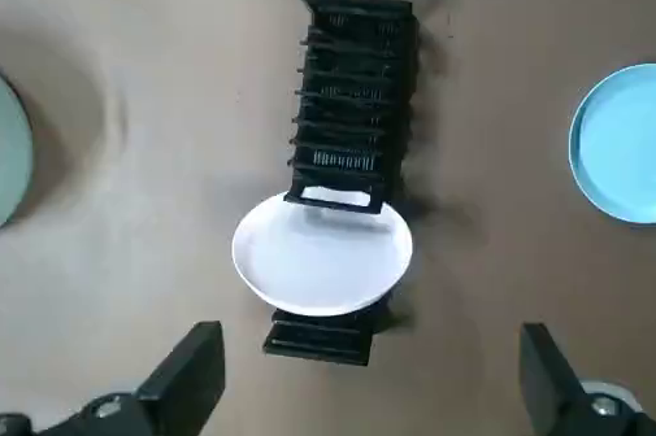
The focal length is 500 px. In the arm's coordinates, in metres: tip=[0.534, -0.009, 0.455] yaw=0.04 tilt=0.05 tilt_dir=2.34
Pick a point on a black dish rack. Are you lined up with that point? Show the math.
Black dish rack: at (351, 97)
Spot straight below the gripper: (410, 167)
Error right in the picture ≈ -0.065 m
Error up in the picture ≈ 0.084 m
Picture right, in the arm's axes = (cos(yaw), sin(yaw)) = (cos(0.04), sin(0.04)) = (0.999, 0.040)
Picture up, in the arm's axes = (-sin(yaw), cos(yaw)) = (-0.040, 0.999)
Move = error right × picture right + error up × picture up = -0.065 × (0.999, 0.040) + 0.084 × (-0.040, 0.999) = (-0.068, 0.081) m
Target = tip + move = (0.534, -0.009) + (-0.068, 0.081) = (0.466, 0.072) m
Distance to move = √((-0.068)² + 0.081²) = 0.106 m
Lined up (within 0.02 m)? 0.106 ≥ 0.02, so no
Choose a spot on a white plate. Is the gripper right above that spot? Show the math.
White plate: at (322, 256)
Spot straight below the gripper: (410, 167)
Error right in the picture ≈ -0.092 m
Error up in the picture ≈ -0.085 m
Picture right, in the arm's axes = (cos(yaw), sin(yaw)) = (cos(0.04), sin(0.04)) = (0.999, 0.040)
Picture up, in the arm's axes = (-sin(yaw), cos(yaw)) = (-0.040, 0.999)
Move = error right × picture right + error up × picture up = -0.092 × (0.999, 0.040) + (-0.085) × (-0.040, 0.999) = (-0.089, -0.089) m
Target = tip + move = (0.534, -0.009) + (-0.089, -0.089) = (0.445, -0.098) m
Distance to move = √((-0.089)² + (-0.089)²) = 0.126 m
Lined up (within 0.02 m)? 0.126 ≥ 0.02, so no
